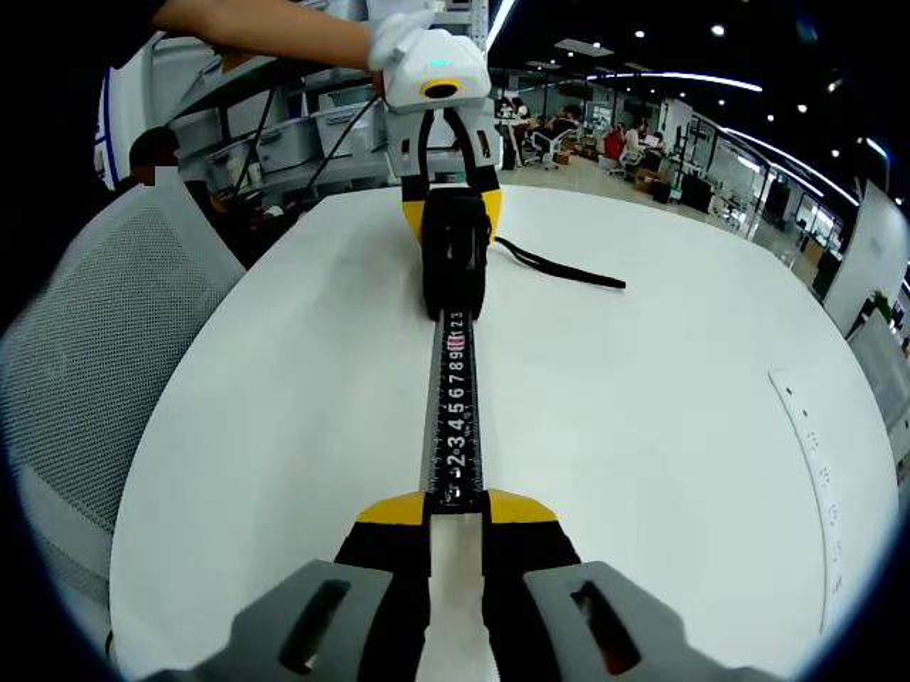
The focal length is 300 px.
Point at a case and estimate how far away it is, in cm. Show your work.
Pixel: (455, 255)
Opposite edges: (423, 254), (485, 254)
Span in pixels = 485 - 423 = 62 px
Physical span ≈ 4.4 cm
Distance = focal length · physical span / span in pixels = 300 · 4.4 / 62 = 21.3 cm
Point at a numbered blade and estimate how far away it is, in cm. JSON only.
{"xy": [455, 405], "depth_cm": 15.5}
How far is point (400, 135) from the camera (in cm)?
19.9
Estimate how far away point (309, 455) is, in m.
0.147
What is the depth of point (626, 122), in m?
3.537
